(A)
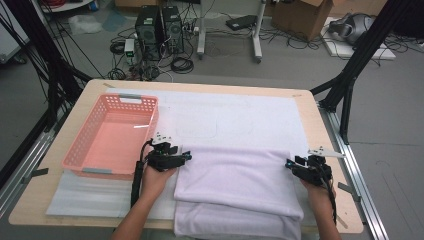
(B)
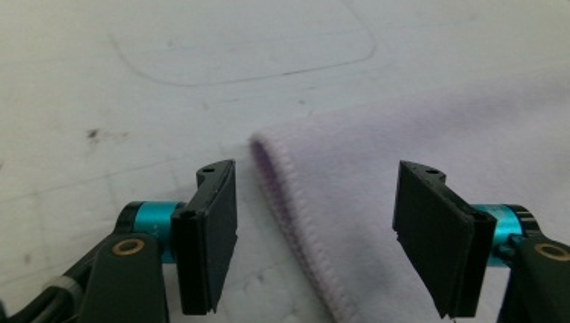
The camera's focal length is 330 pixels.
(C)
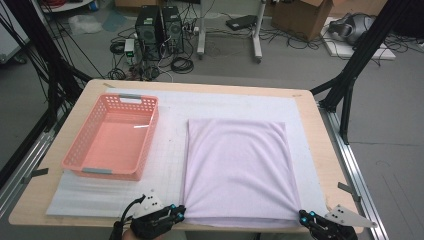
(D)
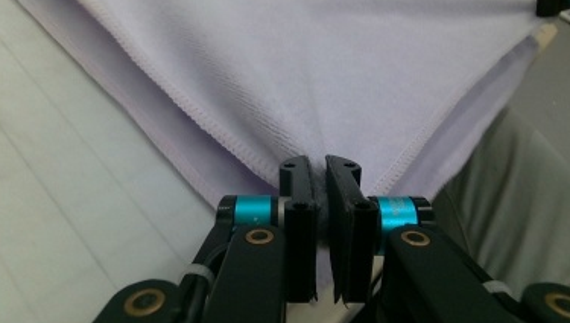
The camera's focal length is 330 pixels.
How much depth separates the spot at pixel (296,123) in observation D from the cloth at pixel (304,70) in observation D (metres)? 0.04 meters.
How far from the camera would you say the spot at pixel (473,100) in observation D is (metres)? 0.22 meters or so.
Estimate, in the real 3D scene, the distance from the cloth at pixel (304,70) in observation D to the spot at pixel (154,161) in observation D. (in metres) Around 0.09 meters.
